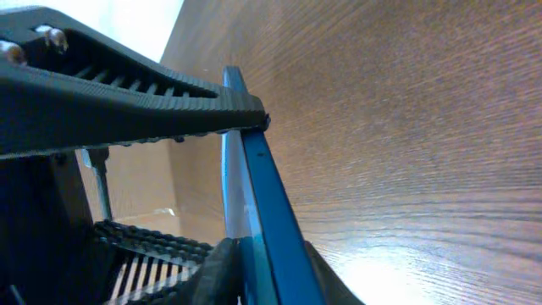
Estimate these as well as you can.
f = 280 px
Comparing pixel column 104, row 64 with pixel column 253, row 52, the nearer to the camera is pixel column 104, row 64.
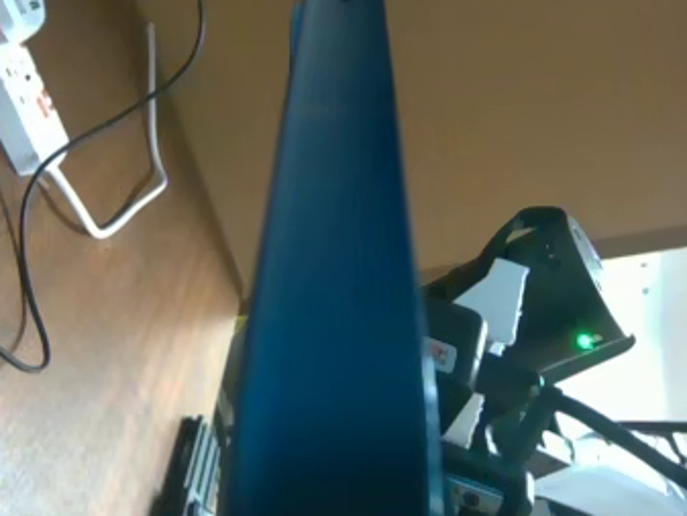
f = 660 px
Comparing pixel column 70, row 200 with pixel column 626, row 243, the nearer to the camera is pixel column 70, row 200.
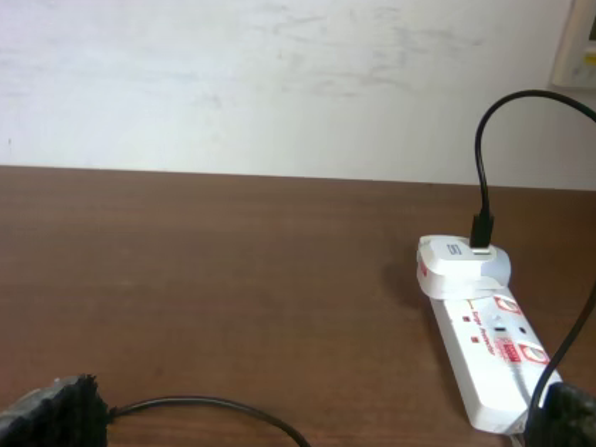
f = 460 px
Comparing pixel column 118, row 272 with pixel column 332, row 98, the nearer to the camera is pixel column 118, row 272.
